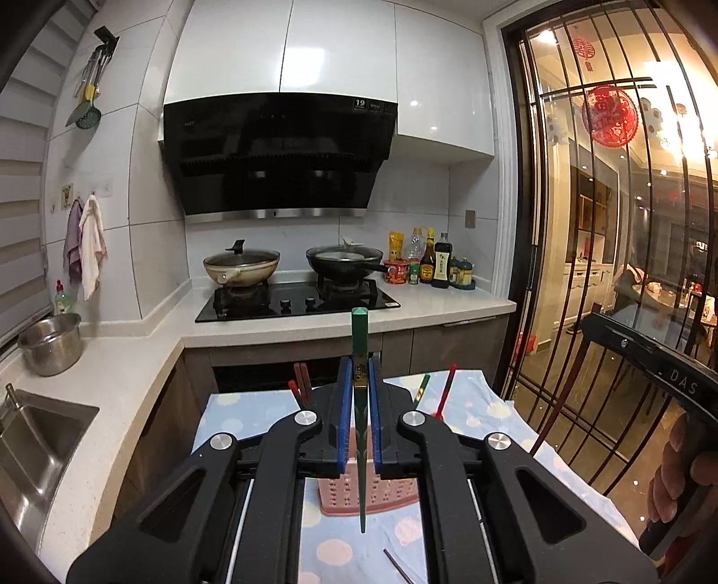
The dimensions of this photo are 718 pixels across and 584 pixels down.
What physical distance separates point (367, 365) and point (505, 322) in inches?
47.71

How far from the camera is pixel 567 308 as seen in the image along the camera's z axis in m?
0.892

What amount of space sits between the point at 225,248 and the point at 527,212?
143.0cm

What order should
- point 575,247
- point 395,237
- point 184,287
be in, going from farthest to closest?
1. point 395,237
2. point 184,287
3. point 575,247

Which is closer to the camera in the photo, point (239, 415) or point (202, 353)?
point (239, 415)

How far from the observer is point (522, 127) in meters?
0.924

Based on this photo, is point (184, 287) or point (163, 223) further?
point (184, 287)

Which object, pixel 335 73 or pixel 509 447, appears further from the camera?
pixel 335 73

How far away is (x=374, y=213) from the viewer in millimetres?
1416

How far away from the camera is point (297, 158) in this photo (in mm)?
995

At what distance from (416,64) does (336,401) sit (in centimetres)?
130.4

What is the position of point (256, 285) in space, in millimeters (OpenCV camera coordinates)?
(-427, -26, 1093)

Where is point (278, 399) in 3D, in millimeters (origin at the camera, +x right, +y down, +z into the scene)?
(-185, 244, 574)

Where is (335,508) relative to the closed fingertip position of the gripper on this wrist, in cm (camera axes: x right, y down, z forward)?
(-3.4, 27.8, 17.7)

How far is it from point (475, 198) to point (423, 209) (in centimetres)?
31.3

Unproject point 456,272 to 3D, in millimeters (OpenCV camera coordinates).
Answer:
(493, -98, 1348)

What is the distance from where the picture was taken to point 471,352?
1.104m

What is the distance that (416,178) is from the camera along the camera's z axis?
1.430m

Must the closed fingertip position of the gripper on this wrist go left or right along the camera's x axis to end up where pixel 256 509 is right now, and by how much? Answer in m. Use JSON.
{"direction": "left", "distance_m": 0.022}

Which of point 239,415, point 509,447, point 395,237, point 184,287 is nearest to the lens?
point 509,447

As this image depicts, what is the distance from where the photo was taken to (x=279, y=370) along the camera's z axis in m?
0.868

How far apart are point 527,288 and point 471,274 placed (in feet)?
1.066

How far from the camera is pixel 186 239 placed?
1156 mm

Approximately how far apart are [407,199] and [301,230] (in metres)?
0.599

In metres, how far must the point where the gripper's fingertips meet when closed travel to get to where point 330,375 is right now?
0.845

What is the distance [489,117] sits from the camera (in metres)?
1.034

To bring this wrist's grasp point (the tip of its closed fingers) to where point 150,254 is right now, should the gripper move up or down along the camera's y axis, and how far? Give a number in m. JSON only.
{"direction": "up", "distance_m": 0.166}
